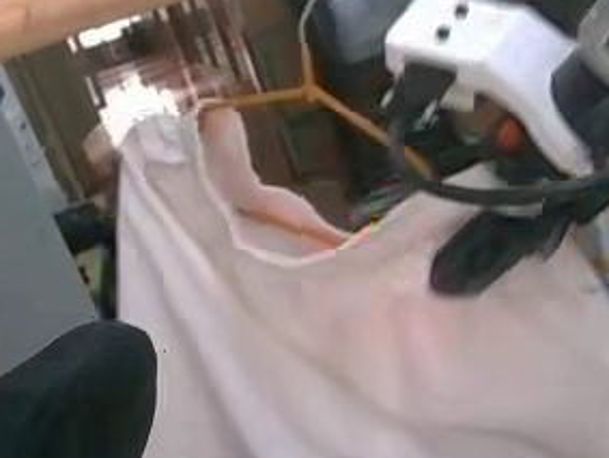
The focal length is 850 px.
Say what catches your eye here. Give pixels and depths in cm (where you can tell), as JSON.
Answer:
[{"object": "wire hanger", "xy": [308, 91]}, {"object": "shorts", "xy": [392, 411], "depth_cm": 46.4}]

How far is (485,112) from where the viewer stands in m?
0.333

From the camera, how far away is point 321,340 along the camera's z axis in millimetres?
464

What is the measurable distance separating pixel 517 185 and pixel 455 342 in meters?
0.135

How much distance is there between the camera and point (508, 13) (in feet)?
1.088

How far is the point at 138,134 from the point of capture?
1.536 feet

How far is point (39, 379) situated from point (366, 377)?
39.4 cm

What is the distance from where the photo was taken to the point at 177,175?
466 millimetres

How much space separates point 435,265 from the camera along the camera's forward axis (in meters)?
0.403

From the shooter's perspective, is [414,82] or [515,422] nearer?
[414,82]

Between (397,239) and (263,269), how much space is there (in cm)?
7.8

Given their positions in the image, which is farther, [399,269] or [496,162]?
[399,269]

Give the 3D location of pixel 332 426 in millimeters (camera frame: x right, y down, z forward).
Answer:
(16, 112, 474)

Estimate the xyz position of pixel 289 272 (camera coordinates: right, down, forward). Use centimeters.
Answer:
(-0.7, 2.3, 44.4)

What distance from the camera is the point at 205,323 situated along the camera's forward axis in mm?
473

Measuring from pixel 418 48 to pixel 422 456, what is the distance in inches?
9.34

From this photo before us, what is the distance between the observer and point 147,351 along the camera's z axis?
0.100m
